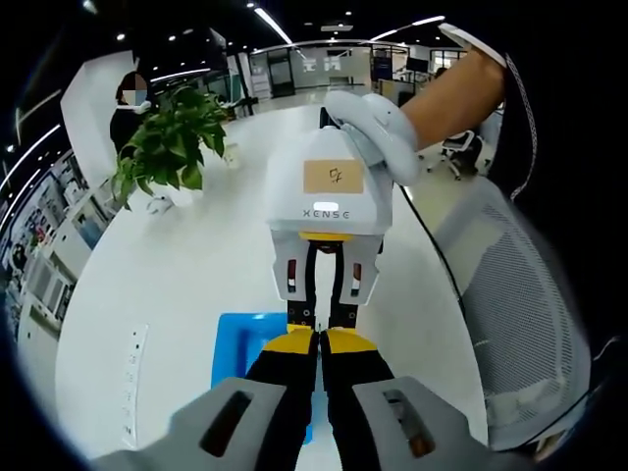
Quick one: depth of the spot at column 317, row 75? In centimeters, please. 425.9 centimeters
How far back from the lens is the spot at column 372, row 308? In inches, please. 11.4 inches
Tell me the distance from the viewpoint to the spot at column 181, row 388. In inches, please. 8.0 inches
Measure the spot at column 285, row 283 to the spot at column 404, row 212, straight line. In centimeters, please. 35.6 centimeters
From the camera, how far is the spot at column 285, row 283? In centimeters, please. 16.2 centimeters
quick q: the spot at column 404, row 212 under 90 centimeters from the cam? yes
